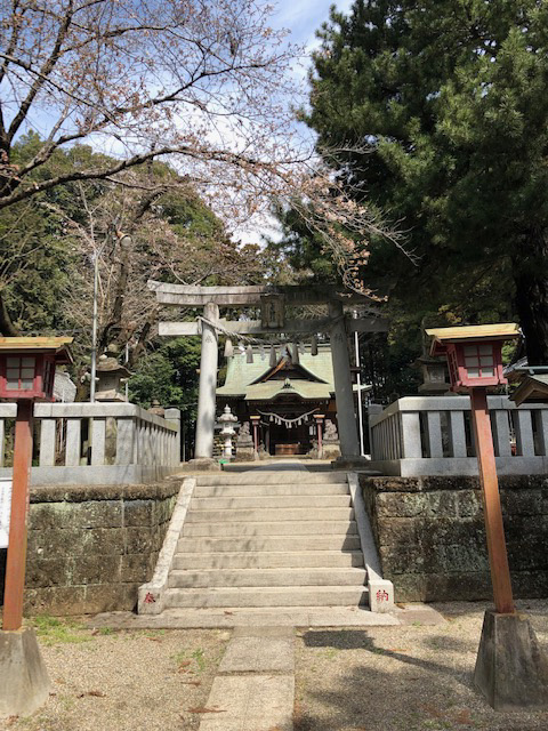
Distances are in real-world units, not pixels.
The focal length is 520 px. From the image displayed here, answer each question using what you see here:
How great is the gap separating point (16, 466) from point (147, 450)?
11.8ft

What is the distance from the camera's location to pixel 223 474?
27.8 ft

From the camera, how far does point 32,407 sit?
4.03 meters

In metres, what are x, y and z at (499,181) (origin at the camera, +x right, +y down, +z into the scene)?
(3.16, -2.58, 7.24)

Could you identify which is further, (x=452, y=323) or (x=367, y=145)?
(x=452, y=323)

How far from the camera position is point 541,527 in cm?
583

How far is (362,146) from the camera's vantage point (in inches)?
339

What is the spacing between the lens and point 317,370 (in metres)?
26.4

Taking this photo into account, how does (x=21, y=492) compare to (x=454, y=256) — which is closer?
(x=21, y=492)

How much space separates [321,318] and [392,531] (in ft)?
20.5

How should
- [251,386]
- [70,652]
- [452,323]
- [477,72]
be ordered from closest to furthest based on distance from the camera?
[70,652], [477,72], [452,323], [251,386]

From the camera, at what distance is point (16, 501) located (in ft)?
12.2

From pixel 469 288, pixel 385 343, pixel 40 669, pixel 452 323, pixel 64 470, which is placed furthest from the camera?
pixel 385 343

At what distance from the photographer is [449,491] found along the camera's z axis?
19.5ft

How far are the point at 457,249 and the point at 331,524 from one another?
4519 mm

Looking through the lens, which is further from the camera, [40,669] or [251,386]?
[251,386]

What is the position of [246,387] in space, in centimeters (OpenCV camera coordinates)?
(-136, 108, 2509)

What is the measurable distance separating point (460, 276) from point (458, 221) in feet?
8.72

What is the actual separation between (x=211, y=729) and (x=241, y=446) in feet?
63.4

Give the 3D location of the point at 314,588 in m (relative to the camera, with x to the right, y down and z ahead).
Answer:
(0.45, 2.46, 5.70)

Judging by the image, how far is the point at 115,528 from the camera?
5742 mm

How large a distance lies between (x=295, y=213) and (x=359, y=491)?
195 inches

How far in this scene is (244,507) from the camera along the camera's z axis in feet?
23.8
